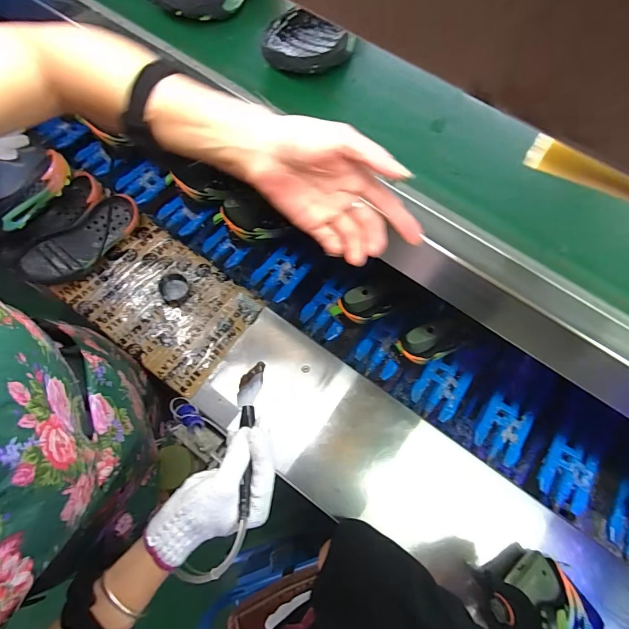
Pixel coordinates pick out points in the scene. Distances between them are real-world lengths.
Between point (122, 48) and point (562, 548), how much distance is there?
93.6cm

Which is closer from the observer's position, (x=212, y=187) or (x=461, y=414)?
(x=212, y=187)

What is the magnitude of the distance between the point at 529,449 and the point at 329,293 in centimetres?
62.2

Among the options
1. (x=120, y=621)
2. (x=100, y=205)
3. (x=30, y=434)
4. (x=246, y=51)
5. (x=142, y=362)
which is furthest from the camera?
(x=100, y=205)

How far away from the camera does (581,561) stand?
62.5cm

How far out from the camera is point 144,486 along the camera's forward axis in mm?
568

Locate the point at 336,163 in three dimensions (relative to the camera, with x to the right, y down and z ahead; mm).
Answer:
(17, -121, 295)

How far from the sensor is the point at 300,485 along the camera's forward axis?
2.085 ft

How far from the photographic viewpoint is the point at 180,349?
71.0 centimetres

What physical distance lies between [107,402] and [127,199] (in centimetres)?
51.2

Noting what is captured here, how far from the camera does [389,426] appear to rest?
2.216 feet

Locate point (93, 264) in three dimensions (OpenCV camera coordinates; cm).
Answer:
(-45.5, -10.3, 75.5)

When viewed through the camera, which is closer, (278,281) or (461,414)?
(278,281)

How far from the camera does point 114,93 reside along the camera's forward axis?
32.1 centimetres

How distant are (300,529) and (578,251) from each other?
1087mm

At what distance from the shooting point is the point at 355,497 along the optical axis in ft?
2.022

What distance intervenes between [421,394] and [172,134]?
625 mm

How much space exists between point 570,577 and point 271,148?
77.6 cm

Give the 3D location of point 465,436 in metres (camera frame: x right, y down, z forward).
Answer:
(0.371, 0.299, 0.899)

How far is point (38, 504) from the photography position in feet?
0.753

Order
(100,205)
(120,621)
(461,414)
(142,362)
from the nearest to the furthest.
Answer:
1. (120,621)
2. (142,362)
3. (100,205)
4. (461,414)

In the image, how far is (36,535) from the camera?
0.744 feet

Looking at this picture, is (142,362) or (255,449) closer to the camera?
(255,449)
